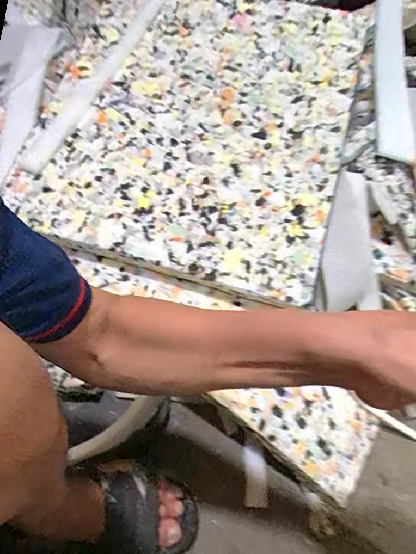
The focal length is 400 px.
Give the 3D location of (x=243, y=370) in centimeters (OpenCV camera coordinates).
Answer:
(2.5, 6.6, 28.5)

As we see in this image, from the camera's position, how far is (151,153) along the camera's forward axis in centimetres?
62.1

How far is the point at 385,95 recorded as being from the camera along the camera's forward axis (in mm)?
787

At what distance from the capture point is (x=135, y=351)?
0.33 metres

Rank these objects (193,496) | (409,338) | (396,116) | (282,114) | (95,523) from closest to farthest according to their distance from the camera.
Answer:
1. (409,338)
2. (95,523)
3. (193,496)
4. (282,114)
5. (396,116)

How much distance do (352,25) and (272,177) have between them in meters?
0.29

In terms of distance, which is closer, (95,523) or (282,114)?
(95,523)

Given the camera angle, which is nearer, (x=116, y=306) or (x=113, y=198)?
(x=116, y=306)

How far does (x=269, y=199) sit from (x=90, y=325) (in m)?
0.36

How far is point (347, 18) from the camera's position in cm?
63.1

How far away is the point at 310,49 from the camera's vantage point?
654 millimetres

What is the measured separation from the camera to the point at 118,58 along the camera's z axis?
71.3cm

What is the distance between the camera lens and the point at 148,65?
68.9cm

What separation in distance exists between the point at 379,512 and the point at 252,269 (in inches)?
14.97

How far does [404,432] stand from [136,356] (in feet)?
1.59

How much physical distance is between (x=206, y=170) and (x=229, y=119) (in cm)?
9.6

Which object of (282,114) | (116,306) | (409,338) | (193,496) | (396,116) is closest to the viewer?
(409,338)

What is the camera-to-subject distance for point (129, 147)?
623 millimetres

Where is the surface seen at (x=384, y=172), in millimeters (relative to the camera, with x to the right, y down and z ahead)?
(271, -161, 617)

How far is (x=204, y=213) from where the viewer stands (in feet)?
1.93

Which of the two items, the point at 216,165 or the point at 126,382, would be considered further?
the point at 216,165

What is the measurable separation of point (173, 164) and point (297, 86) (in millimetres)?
237

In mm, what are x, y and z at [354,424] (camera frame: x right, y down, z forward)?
(212, 214, 582)
